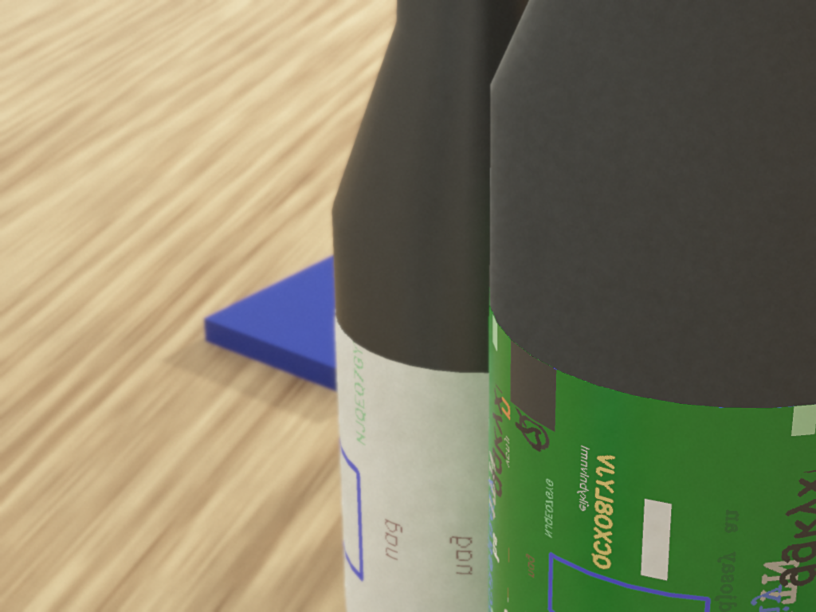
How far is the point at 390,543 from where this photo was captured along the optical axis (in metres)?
0.366

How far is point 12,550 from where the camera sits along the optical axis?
0.494 m

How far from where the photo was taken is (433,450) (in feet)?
1.149

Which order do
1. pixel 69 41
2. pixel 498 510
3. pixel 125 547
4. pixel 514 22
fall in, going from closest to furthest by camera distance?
pixel 498 510 < pixel 514 22 < pixel 125 547 < pixel 69 41

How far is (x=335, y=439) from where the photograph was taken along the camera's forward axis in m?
0.547

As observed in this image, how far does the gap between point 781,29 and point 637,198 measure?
0.100 feet

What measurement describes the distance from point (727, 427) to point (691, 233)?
3.1cm

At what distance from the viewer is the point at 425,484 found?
354 millimetres

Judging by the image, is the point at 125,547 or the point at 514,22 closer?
the point at 514,22

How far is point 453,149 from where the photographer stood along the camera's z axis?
329 mm

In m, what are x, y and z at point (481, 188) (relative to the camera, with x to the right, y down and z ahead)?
(0.014, -0.022, 0.329)

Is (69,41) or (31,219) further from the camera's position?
(69,41)

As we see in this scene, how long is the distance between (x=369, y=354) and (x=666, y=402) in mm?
104

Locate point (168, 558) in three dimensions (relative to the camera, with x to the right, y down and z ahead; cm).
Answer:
(-6.7, 7.1, 48.9)

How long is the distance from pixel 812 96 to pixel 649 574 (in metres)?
0.080

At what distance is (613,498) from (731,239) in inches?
1.90

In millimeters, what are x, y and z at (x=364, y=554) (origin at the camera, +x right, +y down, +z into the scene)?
(-9, 54, 375)

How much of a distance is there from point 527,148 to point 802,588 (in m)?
0.081

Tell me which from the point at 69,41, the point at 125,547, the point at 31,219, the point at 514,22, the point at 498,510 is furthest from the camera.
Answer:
the point at 69,41

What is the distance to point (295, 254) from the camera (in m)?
0.677

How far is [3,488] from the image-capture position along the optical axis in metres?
0.524

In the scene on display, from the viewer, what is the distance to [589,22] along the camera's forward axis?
0.250 metres

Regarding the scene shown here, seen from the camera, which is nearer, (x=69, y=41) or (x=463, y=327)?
(x=463, y=327)
